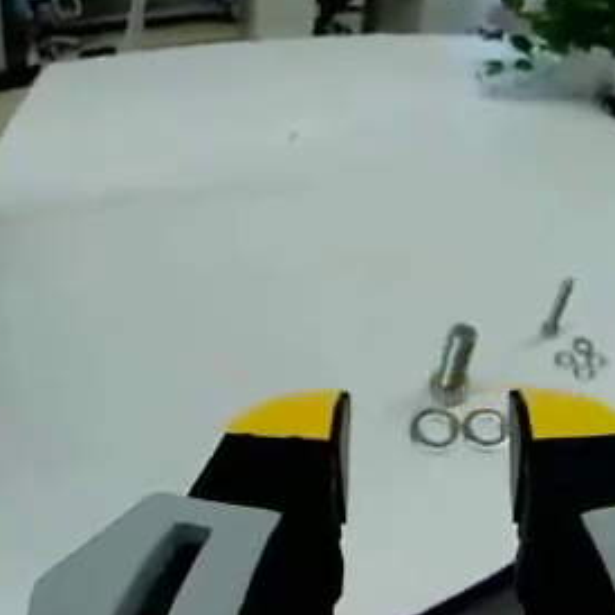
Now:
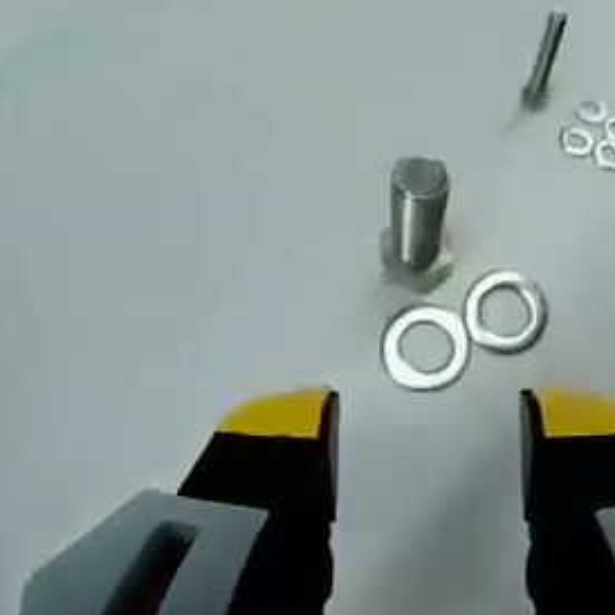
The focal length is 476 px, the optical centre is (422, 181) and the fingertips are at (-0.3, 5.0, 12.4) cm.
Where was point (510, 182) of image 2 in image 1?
[515, 371]
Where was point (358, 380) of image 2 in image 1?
[395, 436]
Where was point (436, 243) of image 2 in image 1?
[461, 379]
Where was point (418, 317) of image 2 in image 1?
[438, 416]
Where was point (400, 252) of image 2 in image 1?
[441, 377]
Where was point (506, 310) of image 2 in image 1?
[493, 426]
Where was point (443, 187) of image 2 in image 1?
[473, 339]
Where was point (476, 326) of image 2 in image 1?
[471, 431]
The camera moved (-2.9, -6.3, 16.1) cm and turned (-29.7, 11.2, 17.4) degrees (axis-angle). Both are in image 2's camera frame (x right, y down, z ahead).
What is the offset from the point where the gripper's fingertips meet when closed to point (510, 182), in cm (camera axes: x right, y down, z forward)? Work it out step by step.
In image 1: (515, 371)
Lens distortion: too large to triangulate
Depth ≈ 23.1 cm
Right of the camera = (x − centre x) × depth / focal length = (510 − 422) × 23.1 / 476 = 4.3 cm
Down from the camera = (y − centre y) × depth / focal length = (182 − 181) × 23.1 / 476 = 0.0 cm
Offset = (right, down, depth) − fingertips = (4.3, 0.0, 23.1) − (-0.3, 5.0, 12.4) = (4.6, -5.0, 10.7) cm
Between the fingers? no
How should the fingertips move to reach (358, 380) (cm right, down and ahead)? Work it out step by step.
In image 1: (395, 436)
Lens distortion: too large to triangulate
Depth ≈ 17.8 cm
Right of the camera ≈ -2.6 cm
Down from the camera ≈ 8.0 cm
Offset = (right, down, depth) − fingertips = (-2.6, 8.0, 17.8) − (-0.3, 5.0, 12.4) = (-2.3, 3.0, 5.4) cm
Between the fingers? no
